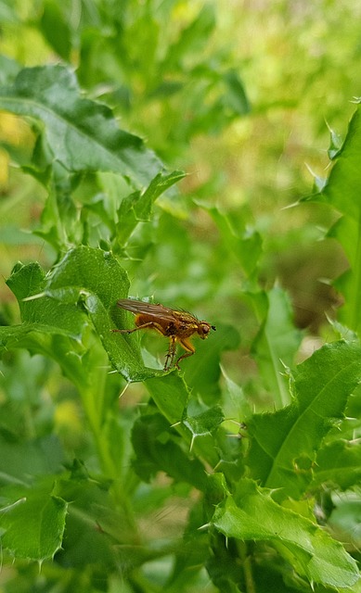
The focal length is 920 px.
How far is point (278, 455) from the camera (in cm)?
9.5
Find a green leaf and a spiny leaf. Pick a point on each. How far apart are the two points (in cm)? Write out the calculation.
Green leaf: at (98, 302), depth ≈ 8.5 cm
Spiny leaf: at (286, 536), depth ≈ 8.6 cm
Difference in the image plane ≈ 2.8 cm
Depth difference = 8.6 - 8.5 = 0.1 cm
Straight-line distance = √(difference in the image plane² + depth difference²) = √(2.8² + 0.1²) = 2.8 cm
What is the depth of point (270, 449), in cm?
9.5
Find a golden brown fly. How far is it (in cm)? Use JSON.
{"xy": [167, 326], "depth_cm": 10.2}
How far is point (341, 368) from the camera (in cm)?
9.0
